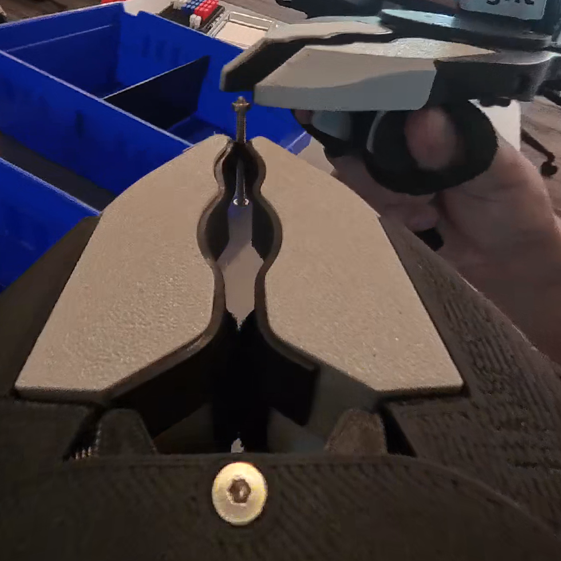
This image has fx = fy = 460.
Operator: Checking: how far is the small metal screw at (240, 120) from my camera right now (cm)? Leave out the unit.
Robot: 13.3
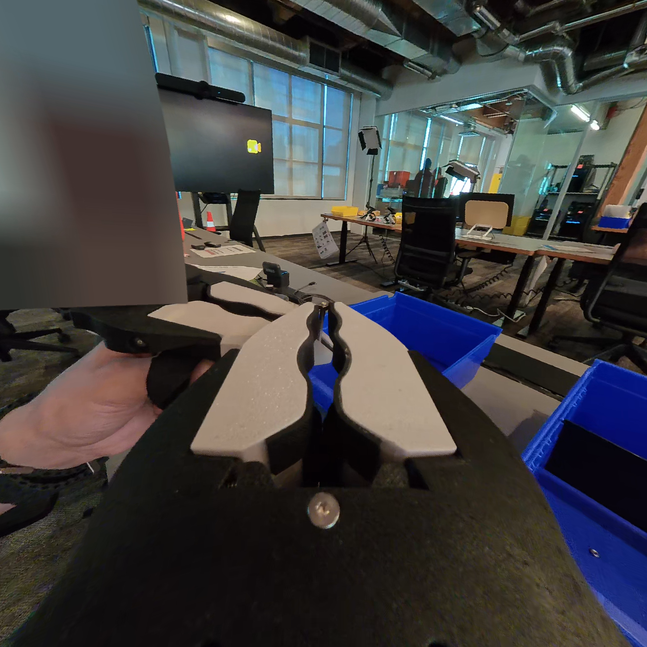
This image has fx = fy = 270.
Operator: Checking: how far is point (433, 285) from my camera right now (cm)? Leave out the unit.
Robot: 214.7
